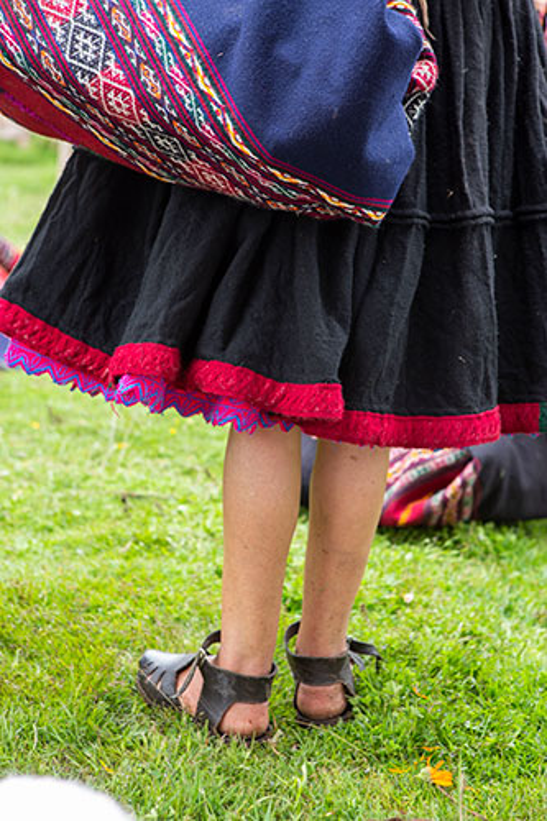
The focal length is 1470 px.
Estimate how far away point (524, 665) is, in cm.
226.3
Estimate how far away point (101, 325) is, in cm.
194.1
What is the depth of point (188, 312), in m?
1.821
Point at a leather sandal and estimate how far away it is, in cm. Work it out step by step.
Location: (212, 690)
Opposite edges: (138, 667), (268, 700)
Apparent size = √((268 - 138)² + (700 - 667)²) = 134 px
Actual size ≈ 18.5 cm
Distance = focal length · actual size / apparent size = 1470 · 18.5 / 134 = 202.9 cm
